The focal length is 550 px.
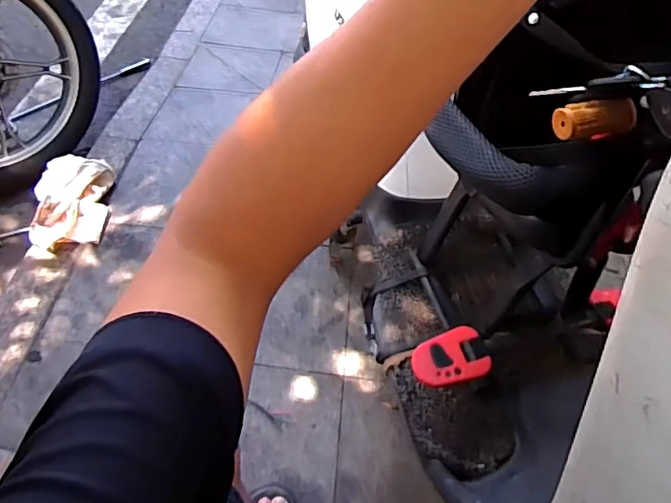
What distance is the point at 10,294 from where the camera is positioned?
1.099 m

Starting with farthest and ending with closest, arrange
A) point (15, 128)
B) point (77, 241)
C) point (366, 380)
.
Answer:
point (15, 128)
point (77, 241)
point (366, 380)

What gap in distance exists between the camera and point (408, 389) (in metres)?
0.772

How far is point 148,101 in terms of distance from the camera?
152.7 centimetres

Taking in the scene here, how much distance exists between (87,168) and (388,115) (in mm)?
1153

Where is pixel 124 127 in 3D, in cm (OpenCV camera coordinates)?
(-57.5, -34.2, 143.2)

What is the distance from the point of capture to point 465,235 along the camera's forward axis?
898 millimetres

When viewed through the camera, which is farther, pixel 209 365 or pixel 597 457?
pixel 597 457

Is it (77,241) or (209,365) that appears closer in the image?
(209,365)

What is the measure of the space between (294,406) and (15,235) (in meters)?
0.732

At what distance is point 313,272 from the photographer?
120.0 cm

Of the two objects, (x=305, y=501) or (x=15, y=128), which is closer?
(x=305, y=501)

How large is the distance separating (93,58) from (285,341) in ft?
2.883

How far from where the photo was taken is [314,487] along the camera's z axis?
0.969 meters

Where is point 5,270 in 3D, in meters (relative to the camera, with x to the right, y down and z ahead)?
(-0.713, 0.033, 1.170)

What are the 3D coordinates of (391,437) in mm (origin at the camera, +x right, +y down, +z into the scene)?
(90, 306, 1026)

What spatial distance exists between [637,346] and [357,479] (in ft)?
2.433

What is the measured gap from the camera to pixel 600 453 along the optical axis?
0.354 metres

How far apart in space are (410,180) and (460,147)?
36.4 centimetres

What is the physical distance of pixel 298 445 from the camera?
992mm

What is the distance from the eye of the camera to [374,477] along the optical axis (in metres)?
0.979

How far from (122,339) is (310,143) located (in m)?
0.123

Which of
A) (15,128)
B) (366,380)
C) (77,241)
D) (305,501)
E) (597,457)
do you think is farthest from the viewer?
(15,128)
